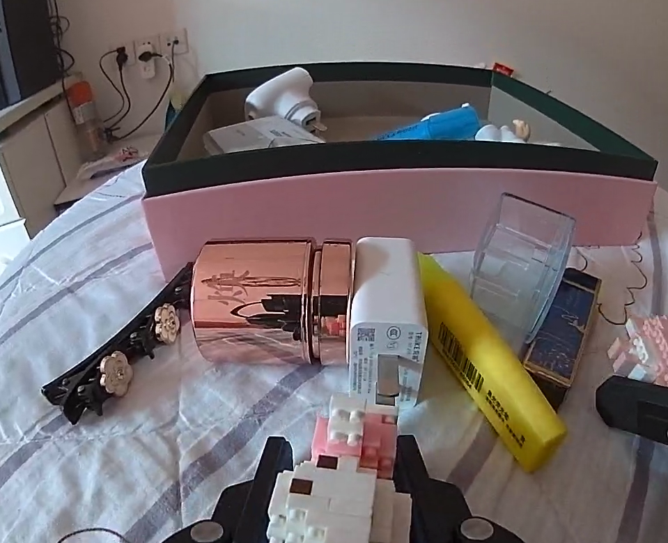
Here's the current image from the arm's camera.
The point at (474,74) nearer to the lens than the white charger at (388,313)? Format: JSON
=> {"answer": false}
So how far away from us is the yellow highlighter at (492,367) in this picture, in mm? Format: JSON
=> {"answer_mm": 129}
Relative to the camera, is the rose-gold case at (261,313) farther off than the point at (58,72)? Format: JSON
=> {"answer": false}
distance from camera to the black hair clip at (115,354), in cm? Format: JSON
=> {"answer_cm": 14.2}
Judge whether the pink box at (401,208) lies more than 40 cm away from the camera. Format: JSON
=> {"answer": false}
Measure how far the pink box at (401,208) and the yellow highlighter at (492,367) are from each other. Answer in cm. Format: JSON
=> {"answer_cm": 9.3}
